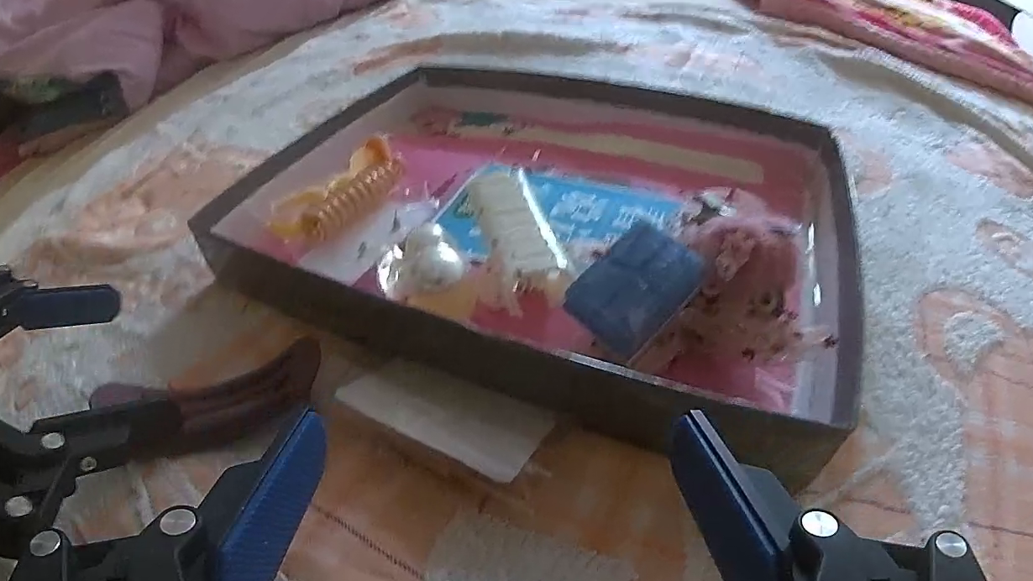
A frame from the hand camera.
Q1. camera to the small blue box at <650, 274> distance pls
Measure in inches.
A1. about 6.5 inches

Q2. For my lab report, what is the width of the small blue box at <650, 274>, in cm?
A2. about 4.3 centimetres

